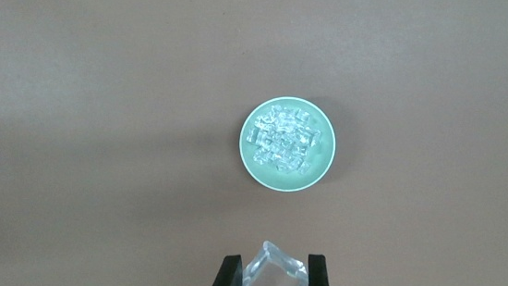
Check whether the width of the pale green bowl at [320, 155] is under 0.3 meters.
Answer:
yes
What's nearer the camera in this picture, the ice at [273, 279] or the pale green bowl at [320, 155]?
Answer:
the ice
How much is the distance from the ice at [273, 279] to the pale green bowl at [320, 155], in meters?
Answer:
~0.365 meters
